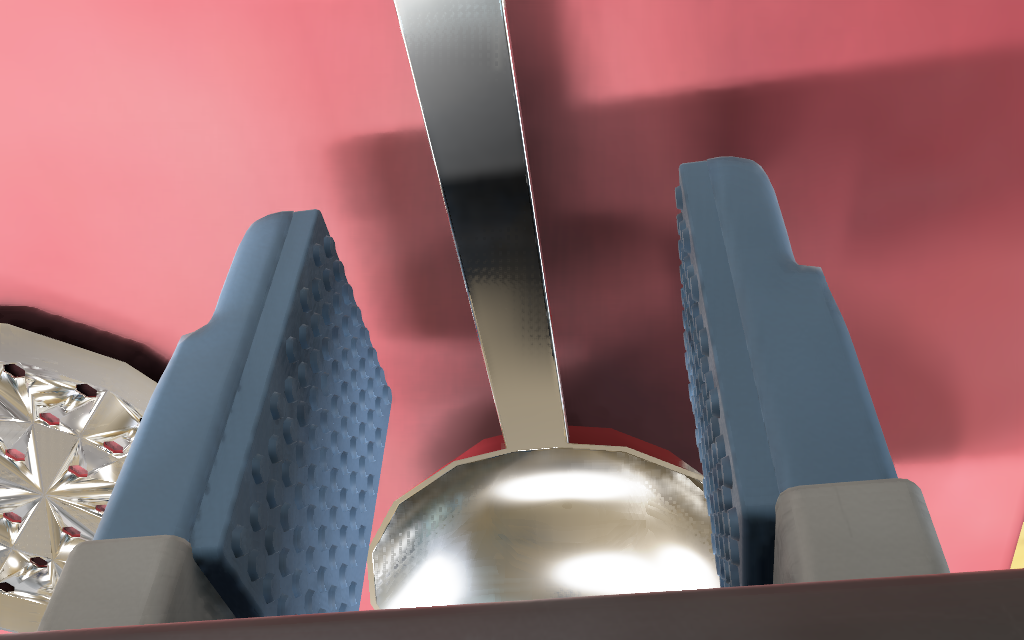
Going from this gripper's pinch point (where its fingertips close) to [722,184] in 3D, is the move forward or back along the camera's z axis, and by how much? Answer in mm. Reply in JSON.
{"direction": "back", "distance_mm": 22}

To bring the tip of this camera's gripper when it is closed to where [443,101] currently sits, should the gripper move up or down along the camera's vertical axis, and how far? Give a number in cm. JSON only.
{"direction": "up", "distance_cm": 2.3}

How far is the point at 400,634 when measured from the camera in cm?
6.7

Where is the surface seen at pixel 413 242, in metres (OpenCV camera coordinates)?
(-0.016, -0.012, 0.147)

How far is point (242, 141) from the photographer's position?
5.39 inches

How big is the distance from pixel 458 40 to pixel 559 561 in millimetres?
116

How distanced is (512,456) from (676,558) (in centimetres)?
3.9

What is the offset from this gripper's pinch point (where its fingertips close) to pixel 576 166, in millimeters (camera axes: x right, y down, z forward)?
(9, -19, 6)

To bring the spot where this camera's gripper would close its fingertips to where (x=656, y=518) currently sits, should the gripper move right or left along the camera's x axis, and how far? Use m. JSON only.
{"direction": "right", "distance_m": 0.027}

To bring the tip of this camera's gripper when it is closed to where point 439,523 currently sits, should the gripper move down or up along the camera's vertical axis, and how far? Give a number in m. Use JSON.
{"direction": "down", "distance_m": 0.042}

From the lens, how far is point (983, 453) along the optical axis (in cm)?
17.3

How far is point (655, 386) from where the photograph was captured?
165 mm

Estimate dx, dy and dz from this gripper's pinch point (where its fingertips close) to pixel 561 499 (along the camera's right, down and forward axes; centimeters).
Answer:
(0.9, 3.9, 5.1)

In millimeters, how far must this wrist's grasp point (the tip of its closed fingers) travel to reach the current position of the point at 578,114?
27

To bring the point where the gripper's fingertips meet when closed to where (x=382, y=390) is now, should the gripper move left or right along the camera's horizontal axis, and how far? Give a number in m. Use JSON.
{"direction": "left", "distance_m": 0.021}

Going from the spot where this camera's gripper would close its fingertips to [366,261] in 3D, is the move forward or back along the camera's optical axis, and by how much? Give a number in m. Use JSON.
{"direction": "forward", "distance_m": 0.019}

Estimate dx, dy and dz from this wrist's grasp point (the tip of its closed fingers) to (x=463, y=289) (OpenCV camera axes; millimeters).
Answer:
(-9, -1, 22)

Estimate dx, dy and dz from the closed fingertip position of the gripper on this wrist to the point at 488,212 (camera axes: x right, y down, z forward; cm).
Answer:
(-0.4, -1.0, -0.8)

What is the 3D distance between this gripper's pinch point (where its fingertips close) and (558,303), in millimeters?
24

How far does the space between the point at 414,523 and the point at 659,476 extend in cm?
4.6
